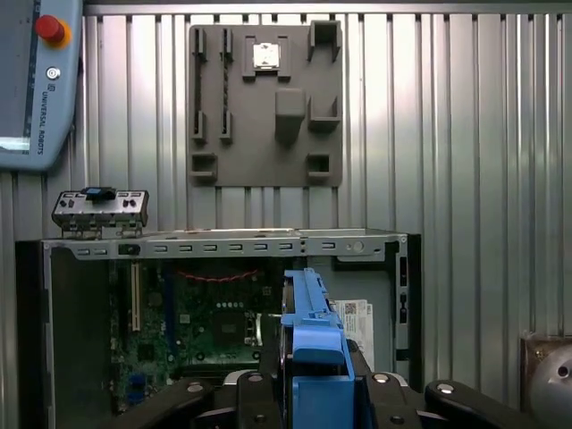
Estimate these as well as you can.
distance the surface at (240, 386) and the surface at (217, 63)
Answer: approximately 45.3 cm
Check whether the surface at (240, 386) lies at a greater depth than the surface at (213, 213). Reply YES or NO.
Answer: NO
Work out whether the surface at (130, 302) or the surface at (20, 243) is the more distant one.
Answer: the surface at (130, 302)
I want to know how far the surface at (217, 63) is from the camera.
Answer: approximately 46.9 cm
